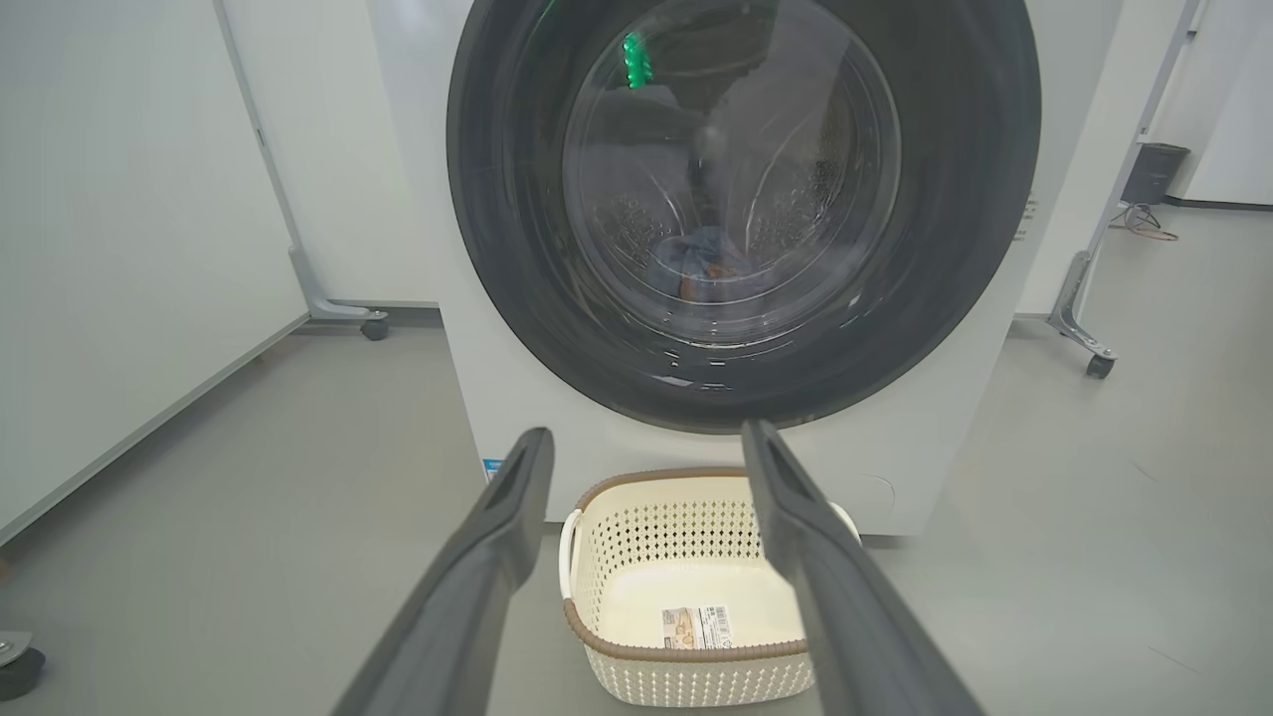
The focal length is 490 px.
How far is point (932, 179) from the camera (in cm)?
39.4
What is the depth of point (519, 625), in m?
0.527
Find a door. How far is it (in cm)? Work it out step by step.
Location: (955, 248)
Opposite edges: (456, 216), (1019, 216)
Size in the image = 1019 - 456 = 563 px
True size: about 46.5 cm
Distance = focal length * true size / size in the image = 490 * 46.5 / 563 = 40.5 cm
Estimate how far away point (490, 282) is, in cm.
46.0
